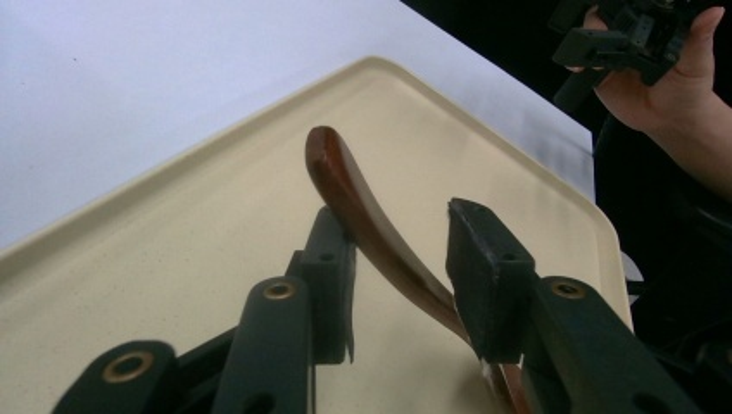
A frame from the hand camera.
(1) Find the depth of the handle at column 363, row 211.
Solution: The handle at column 363, row 211 sits about 8.8 cm away.
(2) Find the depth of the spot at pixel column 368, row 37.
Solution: The spot at pixel column 368, row 37 sits about 39.2 cm away.
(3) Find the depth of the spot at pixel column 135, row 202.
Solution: The spot at pixel column 135, row 202 sits about 15.4 cm away.
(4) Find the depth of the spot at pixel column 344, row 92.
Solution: The spot at pixel column 344, row 92 sits about 29.2 cm away.
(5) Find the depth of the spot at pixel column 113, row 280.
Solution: The spot at pixel column 113, row 280 sits about 13.6 cm away.
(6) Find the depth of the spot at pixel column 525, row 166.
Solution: The spot at pixel column 525, row 166 sits about 34.7 cm away.
